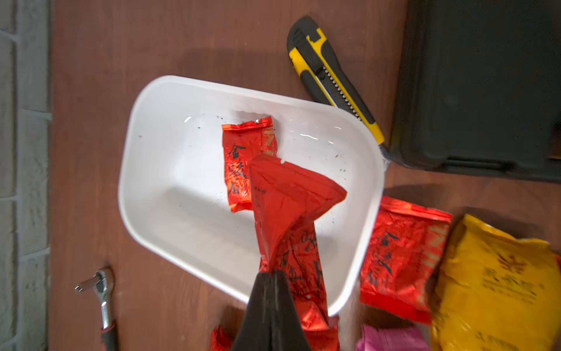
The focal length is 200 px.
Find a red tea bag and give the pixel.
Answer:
(288, 206)

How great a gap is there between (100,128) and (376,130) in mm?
380

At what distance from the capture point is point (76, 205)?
12.66 inches

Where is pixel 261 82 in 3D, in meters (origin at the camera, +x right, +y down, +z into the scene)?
(-0.012, -0.097, 0.226)

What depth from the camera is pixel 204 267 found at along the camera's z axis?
191 mm

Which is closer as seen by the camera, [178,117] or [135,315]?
[178,117]

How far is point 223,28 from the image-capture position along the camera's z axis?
0.239 meters

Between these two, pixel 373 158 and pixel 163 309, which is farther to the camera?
pixel 163 309

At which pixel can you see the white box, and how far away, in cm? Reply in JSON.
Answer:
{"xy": [145, 100], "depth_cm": 20.5}

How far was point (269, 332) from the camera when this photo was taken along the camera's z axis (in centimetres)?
6.3

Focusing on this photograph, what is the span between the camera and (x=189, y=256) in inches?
7.94

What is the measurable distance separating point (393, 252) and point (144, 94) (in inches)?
11.00

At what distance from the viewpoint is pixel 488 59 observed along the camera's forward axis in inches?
4.67

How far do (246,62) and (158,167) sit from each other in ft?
0.534

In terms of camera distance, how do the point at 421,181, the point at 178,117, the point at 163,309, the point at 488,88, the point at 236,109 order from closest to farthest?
the point at 488,88 → the point at 421,181 → the point at 236,109 → the point at 178,117 → the point at 163,309

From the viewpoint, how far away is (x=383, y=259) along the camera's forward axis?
0.578 feet

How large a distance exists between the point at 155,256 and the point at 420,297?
310 mm

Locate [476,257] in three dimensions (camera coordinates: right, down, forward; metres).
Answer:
(0.161, 0.062, 0.153)

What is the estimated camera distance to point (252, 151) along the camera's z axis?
192 mm
